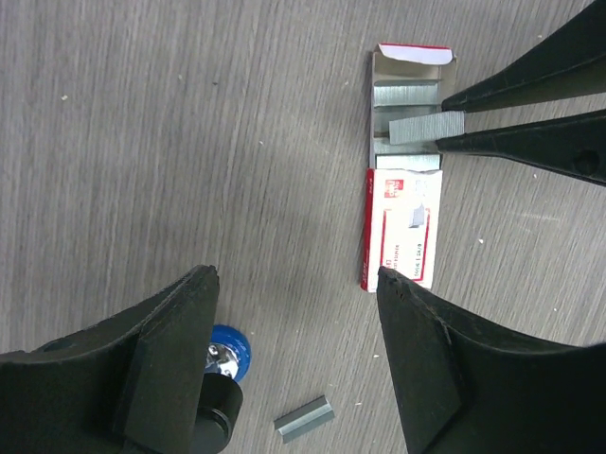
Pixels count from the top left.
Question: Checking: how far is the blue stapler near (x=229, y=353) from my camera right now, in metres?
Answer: 0.203 m

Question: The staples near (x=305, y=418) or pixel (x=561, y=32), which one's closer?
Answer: pixel (x=561, y=32)

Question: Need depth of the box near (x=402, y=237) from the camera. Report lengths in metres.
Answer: 0.202 m

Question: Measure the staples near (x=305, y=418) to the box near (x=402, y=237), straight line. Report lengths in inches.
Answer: 5.1 in

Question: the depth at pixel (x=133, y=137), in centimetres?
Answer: 18.0 cm

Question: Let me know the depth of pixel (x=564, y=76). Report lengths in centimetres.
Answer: 12.1 cm

